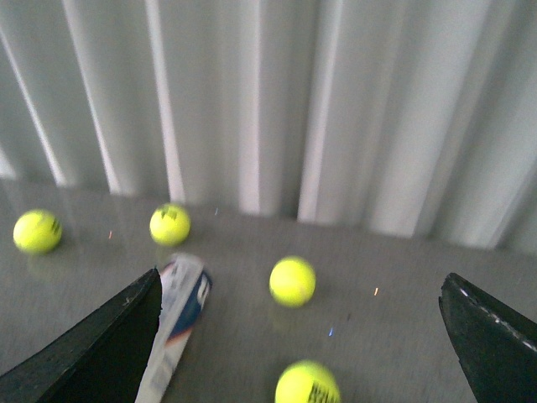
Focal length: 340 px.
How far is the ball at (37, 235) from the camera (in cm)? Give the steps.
Actual span ≈ 7.5 cm
Endpoints: (37, 209), (37, 253)
Apparent span = 253 − 209 = 44 px
Depth = focal length × actual span ÷ apparent span = 340 × 7.5 ÷ 44 = 58.0 cm
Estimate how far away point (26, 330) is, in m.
0.45
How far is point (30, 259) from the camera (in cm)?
55.4
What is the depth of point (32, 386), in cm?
5.8
